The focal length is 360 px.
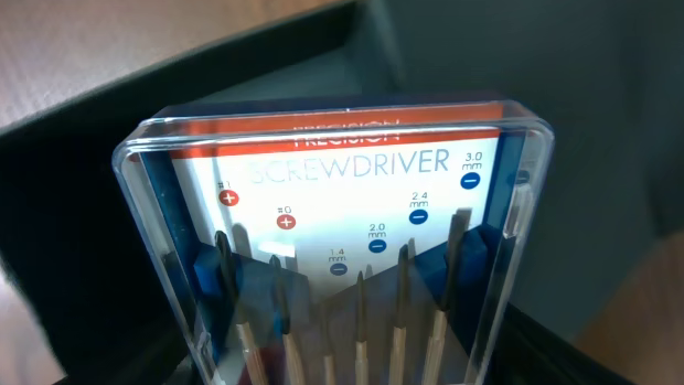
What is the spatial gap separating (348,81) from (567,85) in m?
0.144

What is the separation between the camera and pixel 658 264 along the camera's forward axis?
26.6 centimetres

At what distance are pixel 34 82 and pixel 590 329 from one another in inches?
16.33

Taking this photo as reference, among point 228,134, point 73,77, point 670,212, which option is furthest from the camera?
point 670,212

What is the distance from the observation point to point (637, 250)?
0.857 ft

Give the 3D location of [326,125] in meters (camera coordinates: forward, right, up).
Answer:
(0.070, -0.003, 0.013)

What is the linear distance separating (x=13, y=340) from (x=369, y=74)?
11.56 inches

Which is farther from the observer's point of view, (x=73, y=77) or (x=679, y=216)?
(x=679, y=216)

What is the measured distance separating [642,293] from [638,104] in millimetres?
142

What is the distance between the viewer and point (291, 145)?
7.2 cm

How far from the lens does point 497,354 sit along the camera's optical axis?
8.6cm

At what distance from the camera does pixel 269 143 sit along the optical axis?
0.234 feet

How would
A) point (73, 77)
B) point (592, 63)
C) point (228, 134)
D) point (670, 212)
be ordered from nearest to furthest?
point (228, 134)
point (73, 77)
point (592, 63)
point (670, 212)

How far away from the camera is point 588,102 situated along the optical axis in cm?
23.6

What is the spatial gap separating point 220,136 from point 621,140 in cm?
27.8

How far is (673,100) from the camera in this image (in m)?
0.241

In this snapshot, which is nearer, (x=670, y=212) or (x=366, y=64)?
(x=366, y=64)

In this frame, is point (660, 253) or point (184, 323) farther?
point (660, 253)

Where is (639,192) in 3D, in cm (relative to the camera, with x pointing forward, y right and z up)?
(25.2, 21.1, 0.0)

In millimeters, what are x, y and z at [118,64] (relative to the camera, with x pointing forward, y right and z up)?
(212, -134, 77)

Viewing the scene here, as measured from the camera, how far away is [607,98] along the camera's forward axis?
237 mm

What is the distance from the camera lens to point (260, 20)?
0.214 m
